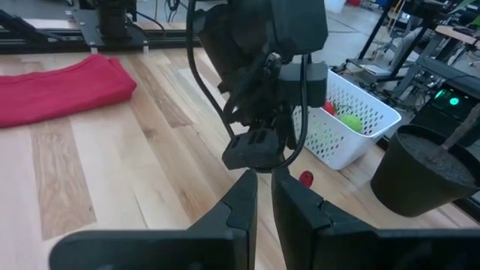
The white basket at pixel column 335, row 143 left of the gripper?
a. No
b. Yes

a.

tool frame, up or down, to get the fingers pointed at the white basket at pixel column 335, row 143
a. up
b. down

b.

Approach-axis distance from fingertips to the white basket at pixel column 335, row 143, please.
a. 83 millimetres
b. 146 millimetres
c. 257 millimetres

c.

